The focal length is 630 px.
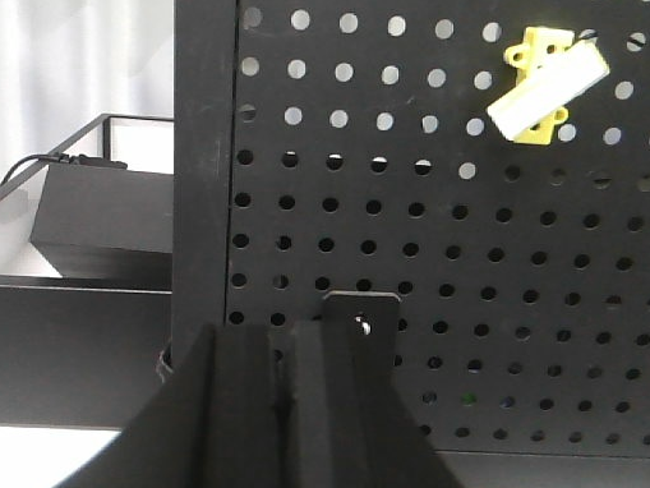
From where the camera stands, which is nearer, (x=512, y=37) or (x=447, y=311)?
(x=512, y=37)

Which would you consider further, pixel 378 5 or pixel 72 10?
pixel 72 10

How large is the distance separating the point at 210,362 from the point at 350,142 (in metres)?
0.136

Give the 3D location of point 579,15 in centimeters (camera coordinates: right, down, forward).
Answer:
(8.2, -7.4, 20.8)

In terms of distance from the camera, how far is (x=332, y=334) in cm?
10.1

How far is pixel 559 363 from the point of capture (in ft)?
0.848

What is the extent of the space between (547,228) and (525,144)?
0.033 m

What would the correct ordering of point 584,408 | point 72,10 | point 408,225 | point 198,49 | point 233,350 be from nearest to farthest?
point 233,350 < point 198,49 < point 408,225 < point 584,408 < point 72,10

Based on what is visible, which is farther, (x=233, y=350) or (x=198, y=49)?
(x=198, y=49)

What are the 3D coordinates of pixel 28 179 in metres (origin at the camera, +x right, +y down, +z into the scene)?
(-0.197, -0.043, 0.406)

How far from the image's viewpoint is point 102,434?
29.0cm

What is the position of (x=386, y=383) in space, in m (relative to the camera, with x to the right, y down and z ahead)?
(0.009, 0.020, 0.091)

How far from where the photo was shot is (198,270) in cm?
22.7

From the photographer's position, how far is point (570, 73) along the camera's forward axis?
0.199 m

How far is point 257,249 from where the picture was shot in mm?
230

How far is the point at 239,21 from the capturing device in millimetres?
199

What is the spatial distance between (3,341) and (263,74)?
0.168m

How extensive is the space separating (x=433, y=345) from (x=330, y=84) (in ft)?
0.359

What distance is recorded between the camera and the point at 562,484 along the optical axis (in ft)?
0.924

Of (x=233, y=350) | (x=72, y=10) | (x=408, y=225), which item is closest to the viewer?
(x=233, y=350)

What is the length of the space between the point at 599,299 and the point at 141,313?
184 millimetres

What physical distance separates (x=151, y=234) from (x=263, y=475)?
21.6 centimetres

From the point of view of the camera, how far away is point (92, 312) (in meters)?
0.267
